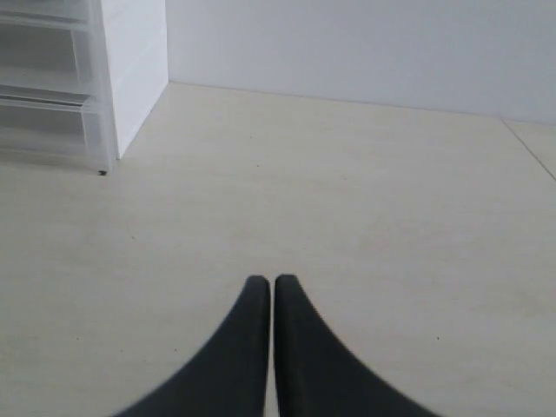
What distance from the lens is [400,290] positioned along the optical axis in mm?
353

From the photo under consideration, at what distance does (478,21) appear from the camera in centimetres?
59.9

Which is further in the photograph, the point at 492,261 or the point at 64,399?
the point at 492,261

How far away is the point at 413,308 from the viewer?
339 mm

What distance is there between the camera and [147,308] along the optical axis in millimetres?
314

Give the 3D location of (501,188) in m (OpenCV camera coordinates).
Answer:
(0.261, -0.003, 0.501)

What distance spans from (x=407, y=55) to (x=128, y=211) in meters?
0.46

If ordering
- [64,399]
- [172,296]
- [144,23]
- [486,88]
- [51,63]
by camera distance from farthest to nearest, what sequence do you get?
[486,88] → [144,23] → [51,63] → [172,296] → [64,399]

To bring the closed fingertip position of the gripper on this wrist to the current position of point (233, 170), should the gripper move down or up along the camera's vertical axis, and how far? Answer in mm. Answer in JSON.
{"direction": "up", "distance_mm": 55}

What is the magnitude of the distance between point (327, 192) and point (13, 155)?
33.4 cm

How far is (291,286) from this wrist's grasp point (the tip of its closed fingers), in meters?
0.02

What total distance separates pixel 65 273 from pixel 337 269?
0.713 ft

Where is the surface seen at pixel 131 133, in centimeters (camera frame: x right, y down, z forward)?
(-17.2, -6.9, 50.9)

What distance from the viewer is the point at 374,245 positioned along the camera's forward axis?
1.302ft

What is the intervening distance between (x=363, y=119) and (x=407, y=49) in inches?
4.70

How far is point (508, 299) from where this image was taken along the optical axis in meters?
0.36

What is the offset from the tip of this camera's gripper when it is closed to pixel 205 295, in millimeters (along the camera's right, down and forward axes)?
(-54, 48, 209)

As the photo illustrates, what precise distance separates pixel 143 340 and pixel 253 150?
278 millimetres

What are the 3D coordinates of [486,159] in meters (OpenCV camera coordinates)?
(0.272, -0.042, 0.559)

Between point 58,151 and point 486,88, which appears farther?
point 486,88

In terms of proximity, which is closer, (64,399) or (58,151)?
(64,399)

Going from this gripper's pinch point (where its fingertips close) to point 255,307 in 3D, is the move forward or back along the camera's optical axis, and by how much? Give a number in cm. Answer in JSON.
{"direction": "back", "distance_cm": 2.5}

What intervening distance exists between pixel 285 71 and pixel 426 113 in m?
0.23

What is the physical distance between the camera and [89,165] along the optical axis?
457mm

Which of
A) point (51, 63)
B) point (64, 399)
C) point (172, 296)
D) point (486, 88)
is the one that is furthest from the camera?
point (486, 88)

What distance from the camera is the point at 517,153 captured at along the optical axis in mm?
582

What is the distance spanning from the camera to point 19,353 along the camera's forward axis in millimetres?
276
